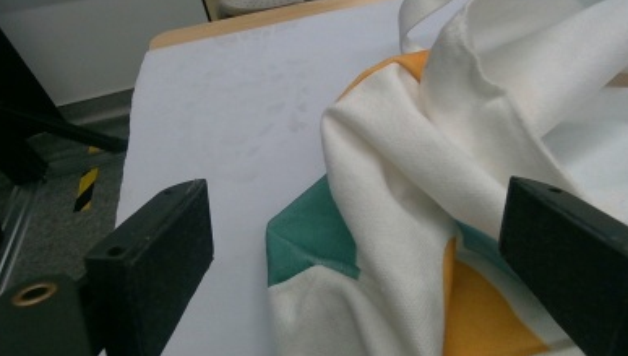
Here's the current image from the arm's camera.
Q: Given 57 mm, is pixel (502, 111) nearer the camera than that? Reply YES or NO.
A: NO
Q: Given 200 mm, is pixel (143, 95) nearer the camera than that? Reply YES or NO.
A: NO
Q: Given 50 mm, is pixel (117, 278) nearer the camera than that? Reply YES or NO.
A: NO
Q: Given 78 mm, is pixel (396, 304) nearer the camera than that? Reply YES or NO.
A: NO
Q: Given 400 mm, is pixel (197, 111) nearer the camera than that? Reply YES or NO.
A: YES
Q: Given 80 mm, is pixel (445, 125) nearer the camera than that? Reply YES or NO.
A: NO
